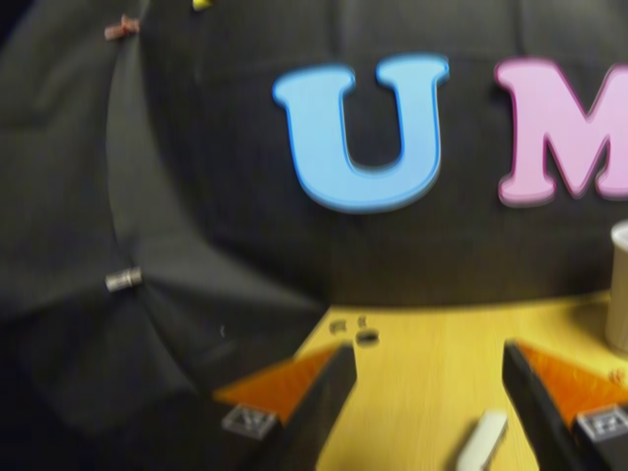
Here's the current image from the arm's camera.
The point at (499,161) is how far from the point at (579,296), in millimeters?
They're about 430 mm apart.
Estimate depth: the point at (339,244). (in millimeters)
The point at (339,244) sits about 675 mm away.
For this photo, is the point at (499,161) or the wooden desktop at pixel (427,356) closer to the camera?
The point at (499,161) is closer to the camera.
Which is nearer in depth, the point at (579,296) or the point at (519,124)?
The closer one is the point at (519,124).
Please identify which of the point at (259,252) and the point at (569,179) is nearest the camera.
The point at (569,179) is nearer.
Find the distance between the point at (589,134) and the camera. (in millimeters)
Around 380 mm.
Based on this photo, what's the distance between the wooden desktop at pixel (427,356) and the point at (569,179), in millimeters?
It comes to 483 mm.
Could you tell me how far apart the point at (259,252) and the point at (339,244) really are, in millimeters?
Around 208 mm, point to point.
